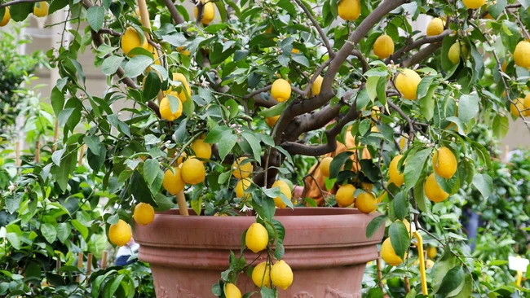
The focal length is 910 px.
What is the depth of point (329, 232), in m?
2.331
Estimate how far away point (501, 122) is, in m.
2.570
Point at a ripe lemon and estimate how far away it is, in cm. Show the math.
Position in the image: (395, 172)
Opposite edges: (394, 157), (398, 186)
Apparent size = √((398 - 394)² + (186 - 157)²) = 29 px
Real size ≈ 7.1 cm
Depth = focal length · real size / apparent size = 910 · 7.1 / 29 = 222.8 cm
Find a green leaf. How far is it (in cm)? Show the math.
Position in the image: (415, 167)
Opposite edges: (407, 189), (424, 149)
Apparent size = √((424 - 407)² + (189 - 149)²) = 43 px
Real size ≈ 9.3 cm
Depth = focal length · real size / apparent size = 910 · 9.3 / 43 = 196.8 cm
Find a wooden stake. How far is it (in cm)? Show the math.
Position in the image: (379, 271)
Opposite edges: (378, 252), (381, 289)
Apparent size = √((381 - 378)² + (289 - 252)²) = 37 px
Real size ≈ 11.8 cm
Depth = focal length · real size / apparent size = 910 · 11.8 / 37 = 290.2 cm
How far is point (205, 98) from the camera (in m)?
2.242
